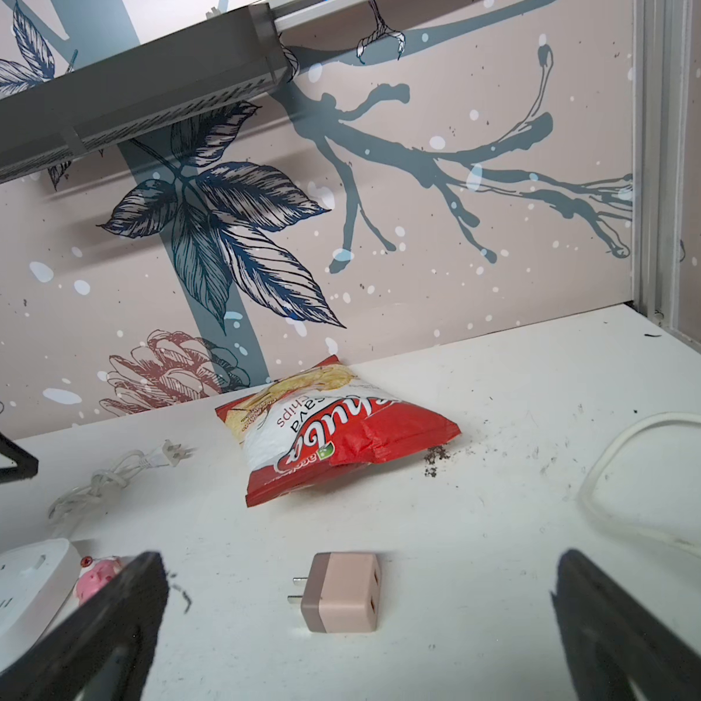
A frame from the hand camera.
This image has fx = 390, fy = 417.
[request] Need the left-right offset of the plug located at x=343, y=592 wrt the fingertips. [centimetres] Tell me briefly.
[reply] Roughly 0.9cm left.
[request] Question for the scene: gripper goes 5cm ahead in its facing direction — is the plug located at x=343, y=592 still beyond it? Answer yes or no.
[reply] yes
[request] Tell me the up/down offset of the plug located at x=343, y=592 relative to the end effector's line of sight in the wrist image. [centimetres] Tell me briefly.
[reply] 16.0cm down relative to the gripper axis.
